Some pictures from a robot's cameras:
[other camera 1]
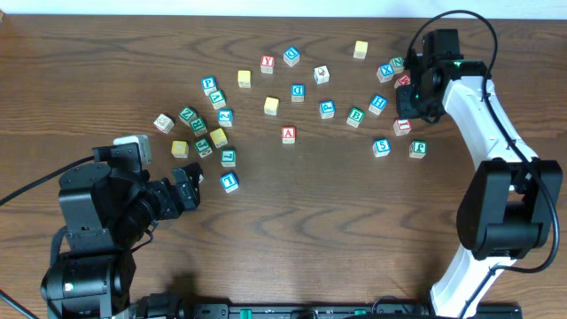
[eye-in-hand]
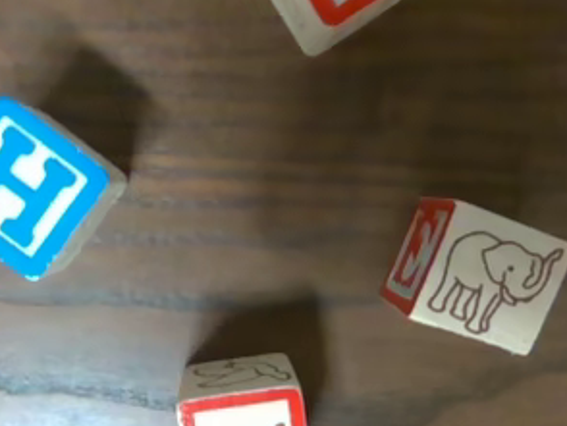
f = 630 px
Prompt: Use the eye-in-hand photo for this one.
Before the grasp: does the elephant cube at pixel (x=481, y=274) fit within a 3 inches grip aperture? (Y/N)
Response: Y

